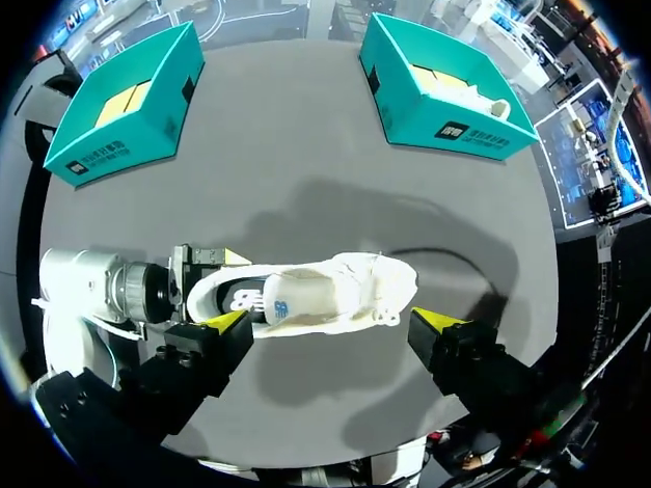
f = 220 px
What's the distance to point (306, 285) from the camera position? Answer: 27.5 cm
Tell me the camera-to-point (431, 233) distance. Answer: 35.2 cm
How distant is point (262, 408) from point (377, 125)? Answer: 54.3 cm
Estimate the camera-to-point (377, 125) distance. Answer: 36.9 cm
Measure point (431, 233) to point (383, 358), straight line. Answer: 22.7 cm
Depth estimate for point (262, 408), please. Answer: 27.3 cm
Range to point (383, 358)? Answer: 31.1 cm
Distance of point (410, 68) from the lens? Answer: 23.8 cm
